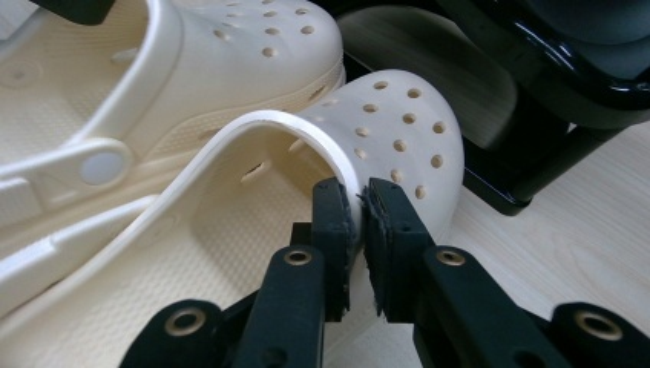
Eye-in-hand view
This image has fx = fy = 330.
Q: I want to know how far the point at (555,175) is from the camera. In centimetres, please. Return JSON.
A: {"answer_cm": 20.1}
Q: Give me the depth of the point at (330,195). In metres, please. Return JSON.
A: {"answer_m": 0.089}
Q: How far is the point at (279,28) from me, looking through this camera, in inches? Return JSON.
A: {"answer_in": 7.5}
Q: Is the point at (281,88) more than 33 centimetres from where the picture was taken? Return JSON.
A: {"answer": false}
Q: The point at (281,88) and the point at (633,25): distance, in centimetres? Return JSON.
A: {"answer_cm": 18.2}
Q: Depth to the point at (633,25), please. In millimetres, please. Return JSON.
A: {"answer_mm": 167}
